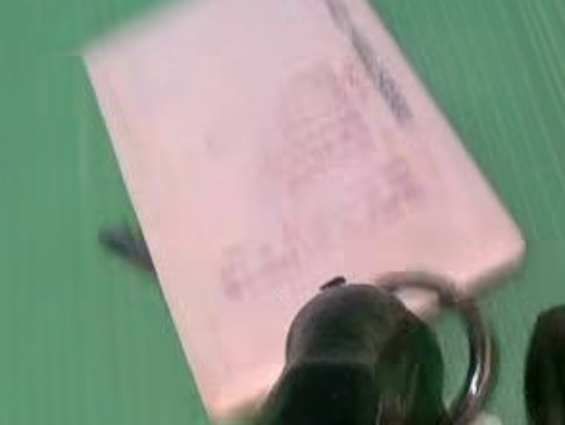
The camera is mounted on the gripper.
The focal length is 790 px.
- Not the pixel distance, the real one: how far is the spot at pixel (500,220) from the spot at pixel (379,41)? Roughly is fine.
- roughly 40 mm
- Camera-to-spot at pixel (379,41) range? Roughly is fine.
- roughly 132 mm
- At what distance from the camera does the spot at pixel (49,52) appear? Roughly is fine.
- roughly 184 mm
